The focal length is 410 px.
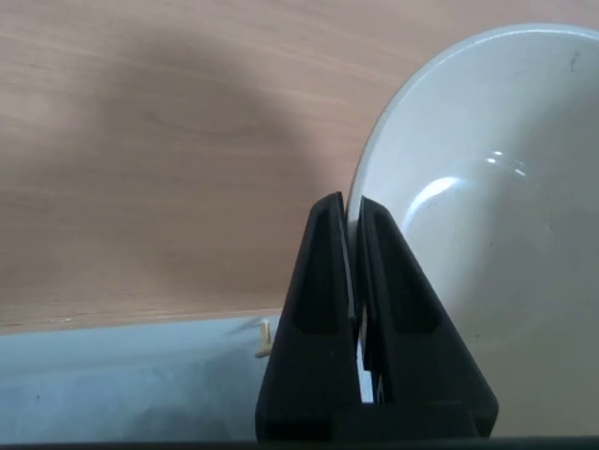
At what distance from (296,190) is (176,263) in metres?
0.08

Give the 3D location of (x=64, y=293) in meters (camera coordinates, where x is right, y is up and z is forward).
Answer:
(-0.089, -0.026, 0.160)

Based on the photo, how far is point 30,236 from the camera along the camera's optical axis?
16.2 centimetres

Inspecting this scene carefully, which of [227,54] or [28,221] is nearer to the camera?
[28,221]

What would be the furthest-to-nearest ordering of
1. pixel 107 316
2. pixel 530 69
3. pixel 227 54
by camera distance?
pixel 227 54 → pixel 107 316 → pixel 530 69

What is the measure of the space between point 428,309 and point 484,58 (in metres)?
0.09

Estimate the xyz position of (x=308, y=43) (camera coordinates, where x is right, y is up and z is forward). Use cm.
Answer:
(0.7, 12.9, 29.2)

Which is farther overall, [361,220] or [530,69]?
[530,69]

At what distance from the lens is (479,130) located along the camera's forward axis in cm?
14.8

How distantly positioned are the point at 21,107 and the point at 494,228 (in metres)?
0.21

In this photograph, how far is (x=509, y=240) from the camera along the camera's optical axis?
0.16 m

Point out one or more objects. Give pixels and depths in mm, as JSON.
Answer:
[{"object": "bowl", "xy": [548, 225], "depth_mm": 159}]

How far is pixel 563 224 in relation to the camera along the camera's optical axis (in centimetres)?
15.8

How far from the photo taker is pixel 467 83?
0.428 feet

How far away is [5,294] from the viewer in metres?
0.15

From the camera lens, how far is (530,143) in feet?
0.50

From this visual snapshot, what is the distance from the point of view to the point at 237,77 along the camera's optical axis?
24.7 centimetres

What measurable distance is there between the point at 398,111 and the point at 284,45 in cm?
18.8
